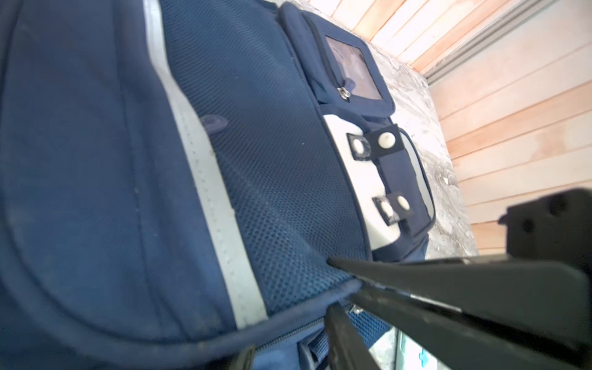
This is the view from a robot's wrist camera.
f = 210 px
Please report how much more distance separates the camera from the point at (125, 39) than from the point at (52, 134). 28 millimeters.
